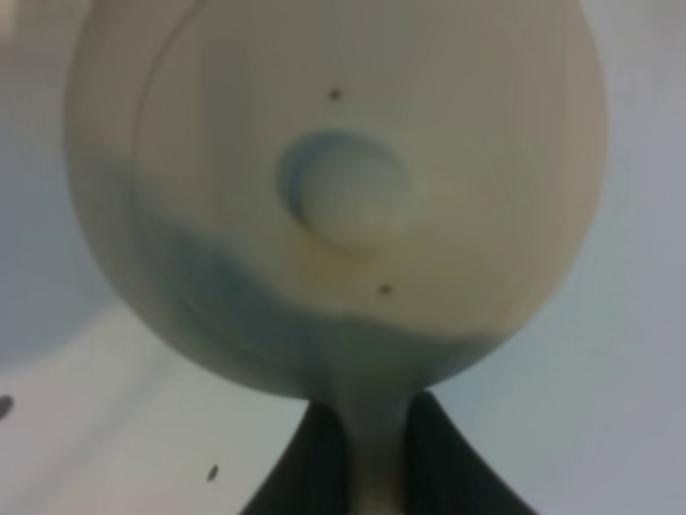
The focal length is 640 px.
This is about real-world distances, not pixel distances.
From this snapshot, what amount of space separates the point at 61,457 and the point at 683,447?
277mm

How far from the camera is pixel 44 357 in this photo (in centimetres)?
17.1

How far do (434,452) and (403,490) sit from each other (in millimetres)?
20

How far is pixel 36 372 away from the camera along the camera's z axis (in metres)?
0.171

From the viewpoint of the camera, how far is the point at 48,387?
177 millimetres

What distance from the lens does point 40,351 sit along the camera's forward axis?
0.555 feet

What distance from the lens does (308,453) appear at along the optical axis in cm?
9.4

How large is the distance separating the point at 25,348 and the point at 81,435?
0.138 ft

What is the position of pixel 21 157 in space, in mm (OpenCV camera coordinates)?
(-72, -24, 148)

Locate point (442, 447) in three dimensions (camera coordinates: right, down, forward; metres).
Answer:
(0.015, 0.027, 0.094)

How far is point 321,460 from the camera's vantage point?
3.62 inches

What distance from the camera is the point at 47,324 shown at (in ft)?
0.551

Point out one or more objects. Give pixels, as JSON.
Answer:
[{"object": "brown teapot", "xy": [348, 200]}]

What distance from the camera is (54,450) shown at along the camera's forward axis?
187mm

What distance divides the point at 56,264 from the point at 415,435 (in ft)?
0.354
